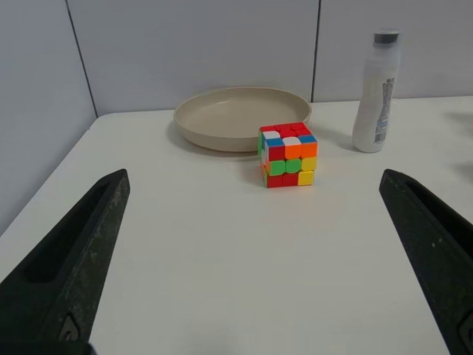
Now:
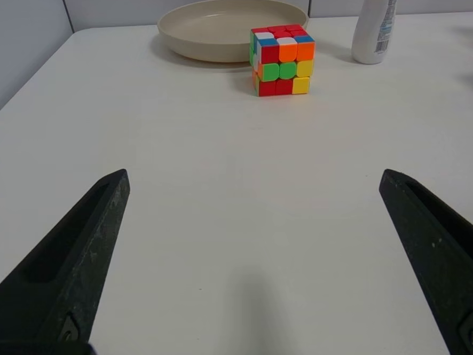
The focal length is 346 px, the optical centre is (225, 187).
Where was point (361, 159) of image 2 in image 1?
[364, 256]
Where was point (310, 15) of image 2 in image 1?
[314, 100]
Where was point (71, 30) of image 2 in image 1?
[95, 115]
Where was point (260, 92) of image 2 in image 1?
[268, 184]
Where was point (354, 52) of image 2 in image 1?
[355, 140]
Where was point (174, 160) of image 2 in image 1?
[188, 256]
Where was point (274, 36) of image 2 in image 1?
[280, 135]
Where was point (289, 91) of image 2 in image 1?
[295, 183]
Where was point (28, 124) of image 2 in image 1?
[55, 215]
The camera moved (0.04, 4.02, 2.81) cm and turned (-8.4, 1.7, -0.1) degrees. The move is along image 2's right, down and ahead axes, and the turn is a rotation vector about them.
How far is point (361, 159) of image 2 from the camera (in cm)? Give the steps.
Match in image 1: (364, 256)
Lens distortion: small
Without the rotation = (364, 256) rotated by (8.4, -1.7, 0.1) degrees = (350, 204)
Parallax in y = 204 - 159 = 45 px
Pixels from centre = 204 - 187 = 17 px
Depth = (focal length * move down - pixels from centre * move ahead) / parallax = (346 * 4.02 - 17 * 2.81) / 45 = (1390.92 - 47.77) / 45 = 1343.15 / 45 = 29.8 cm
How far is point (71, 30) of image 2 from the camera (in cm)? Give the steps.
Match in image 1: (95, 115)
Lens distortion: small
Without the rotation = (95, 115) rotated by (8.4, -1.7, 0.1) degrees = (77, 59)
Parallax in y = 59 - 30 = 29 px
Pixels from centre = 59 - 187 = -128 px
Depth = (focal length * move down - pixels from centre * move ahead) / parallax = (346 * 4.02 - (-128) * 2.81) / 29 = (1390.92 - (-359.68)) / 29 = 1750.6 / 29 = 60.4 cm
